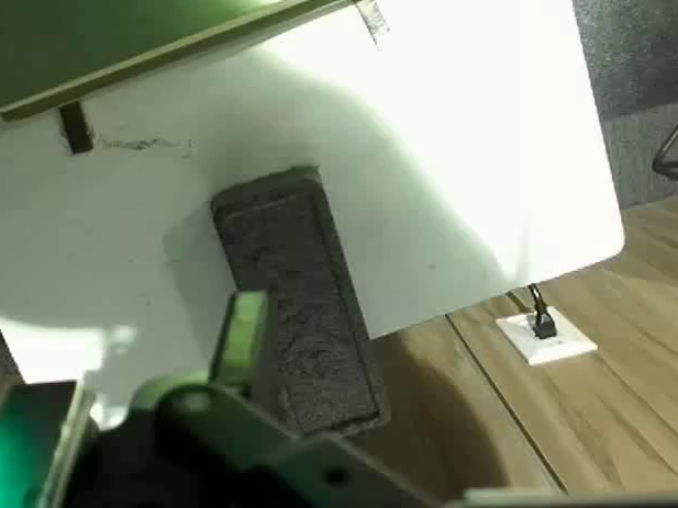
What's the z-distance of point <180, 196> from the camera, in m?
0.373
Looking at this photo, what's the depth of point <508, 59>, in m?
0.365
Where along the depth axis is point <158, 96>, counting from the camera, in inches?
14.1
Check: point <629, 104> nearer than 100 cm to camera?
yes
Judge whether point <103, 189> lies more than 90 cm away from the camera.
no
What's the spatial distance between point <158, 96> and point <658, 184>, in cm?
131.1
